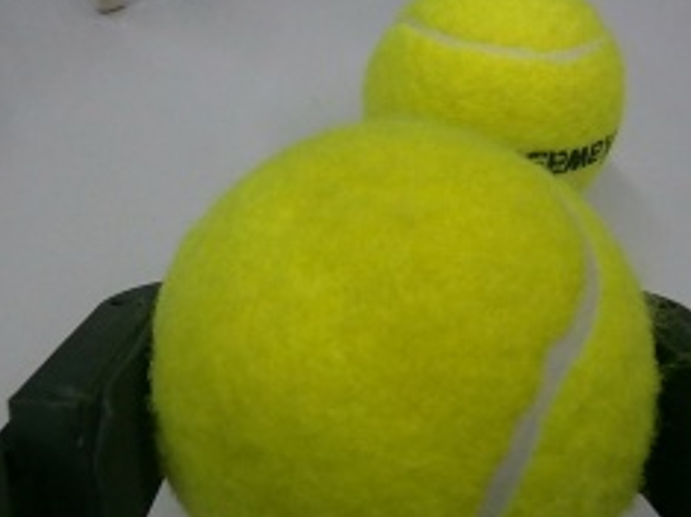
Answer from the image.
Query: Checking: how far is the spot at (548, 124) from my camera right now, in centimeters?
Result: 14.4 centimeters.
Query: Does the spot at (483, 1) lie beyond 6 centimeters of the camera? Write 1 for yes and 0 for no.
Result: 1
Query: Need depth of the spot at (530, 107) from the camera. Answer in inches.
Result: 5.6 inches.
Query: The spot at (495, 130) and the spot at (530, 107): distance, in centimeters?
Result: 0.9 centimeters.
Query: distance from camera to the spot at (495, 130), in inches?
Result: 5.7 inches.
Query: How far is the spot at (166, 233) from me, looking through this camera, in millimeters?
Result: 184 millimeters.
